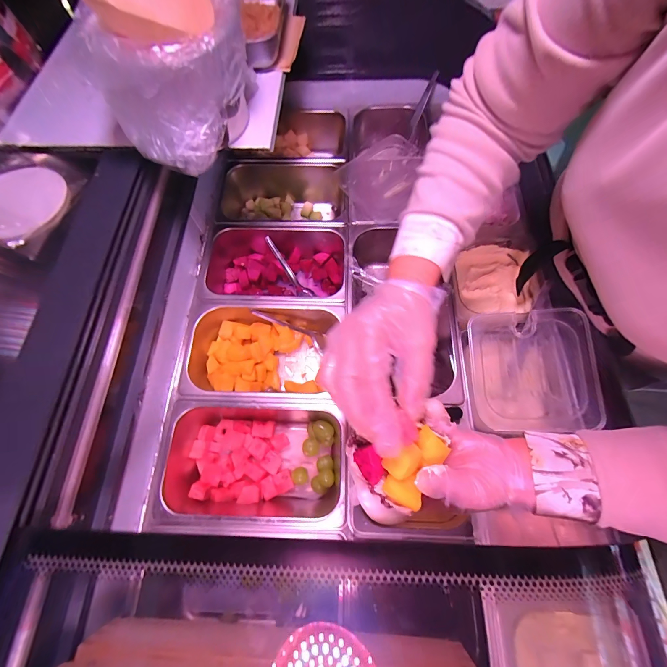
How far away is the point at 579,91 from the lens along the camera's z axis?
23.6 centimetres

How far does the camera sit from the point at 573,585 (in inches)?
9.42

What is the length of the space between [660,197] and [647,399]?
49.8cm

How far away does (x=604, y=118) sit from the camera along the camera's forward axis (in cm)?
22.7

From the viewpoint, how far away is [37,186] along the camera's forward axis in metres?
0.380

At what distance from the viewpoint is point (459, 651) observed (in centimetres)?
31.6

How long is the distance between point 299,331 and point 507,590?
0.424m

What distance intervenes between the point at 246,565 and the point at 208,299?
0.383 metres

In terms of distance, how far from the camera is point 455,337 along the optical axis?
1.561ft

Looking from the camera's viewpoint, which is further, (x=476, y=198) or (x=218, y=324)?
(x=218, y=324)

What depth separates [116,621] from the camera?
33.5 cm

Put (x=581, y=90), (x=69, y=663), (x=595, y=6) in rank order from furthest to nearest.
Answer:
(x=69, y=663) → (x=581, y=90) → (x=595, y=6)

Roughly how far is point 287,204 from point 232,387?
1.391 ft

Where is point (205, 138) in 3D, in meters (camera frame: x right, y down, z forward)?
(-0.153, -0.233, 0.353)

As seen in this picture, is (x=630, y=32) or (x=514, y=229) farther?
(x=514, y=229)

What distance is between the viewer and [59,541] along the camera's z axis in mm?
260

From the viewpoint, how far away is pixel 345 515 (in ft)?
1.287

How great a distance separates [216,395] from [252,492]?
153 mm

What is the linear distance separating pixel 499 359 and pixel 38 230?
2.179 feet

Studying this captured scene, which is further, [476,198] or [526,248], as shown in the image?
[526,248]

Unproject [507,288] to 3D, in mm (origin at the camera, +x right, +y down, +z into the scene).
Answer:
(319, -82, 544)

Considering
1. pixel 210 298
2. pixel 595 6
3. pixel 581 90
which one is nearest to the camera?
pixel 595 6

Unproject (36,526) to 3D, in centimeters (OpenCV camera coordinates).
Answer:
(-27.2, 17.6, 27.1)
